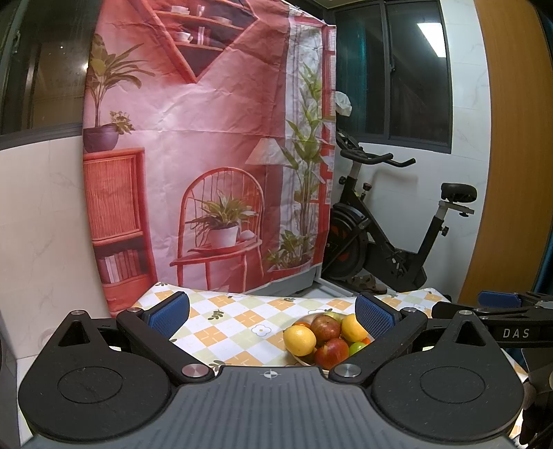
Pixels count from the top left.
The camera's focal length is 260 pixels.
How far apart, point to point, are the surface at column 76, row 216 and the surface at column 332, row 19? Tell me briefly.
Roughly 2.58 m.
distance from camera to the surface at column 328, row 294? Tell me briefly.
It's 1.61 m away.
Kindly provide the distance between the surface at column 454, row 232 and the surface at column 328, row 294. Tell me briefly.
Around 0.91 m, point to point.
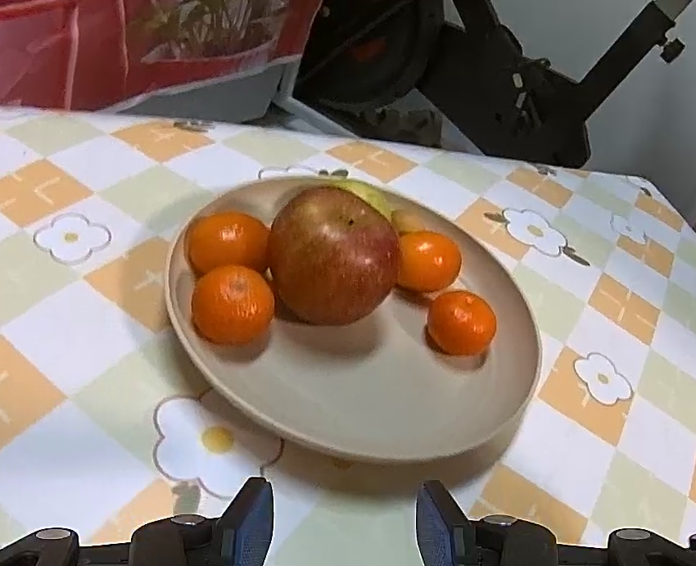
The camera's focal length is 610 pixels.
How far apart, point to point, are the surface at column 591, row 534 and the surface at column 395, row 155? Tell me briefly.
Roughly 0.33 m.
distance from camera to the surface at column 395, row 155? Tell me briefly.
It's 0.49 m away.
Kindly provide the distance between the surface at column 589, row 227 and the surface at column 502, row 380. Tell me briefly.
Around 0.24 m, point to point.
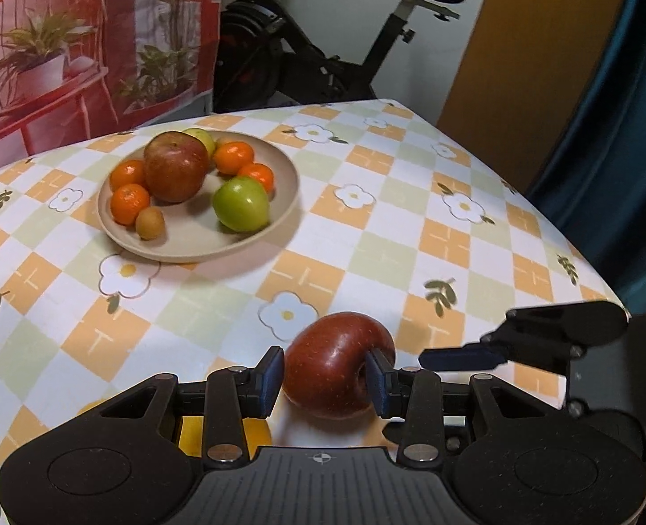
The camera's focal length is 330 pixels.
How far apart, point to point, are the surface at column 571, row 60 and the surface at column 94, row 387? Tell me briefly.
Roughly 0.99 m.
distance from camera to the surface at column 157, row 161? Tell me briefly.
It's 0.25 m away.
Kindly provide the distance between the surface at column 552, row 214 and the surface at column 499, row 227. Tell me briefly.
Around 0.57 m, point to point.
